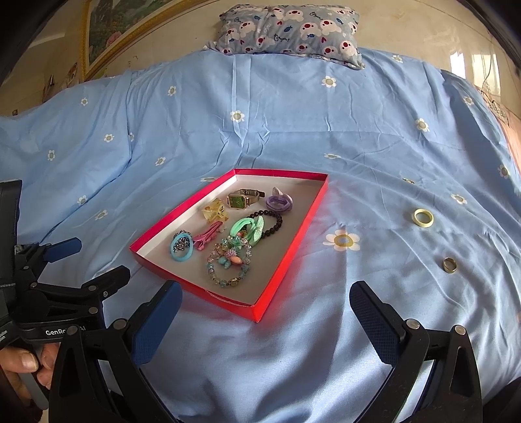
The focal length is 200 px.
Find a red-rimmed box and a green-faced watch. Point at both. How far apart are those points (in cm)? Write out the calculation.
Red-rimmed box: pixel (254, 306), depth: about 14.7 cm
Green-faced watch: pixel (241, 198), depth: about 32.6 cm
Offset in the image plane: about 10.9 cm
Depth offset = 32.6 - 14.7 = 17.9 cm
Straight-line distance = sqrt(offset in the image plane^2 + depth offset^2) = sqrt(10.9^2 + 17.9^2) = 21.0 cm
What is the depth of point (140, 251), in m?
0.253
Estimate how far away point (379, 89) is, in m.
0.455
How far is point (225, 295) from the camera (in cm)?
19.1
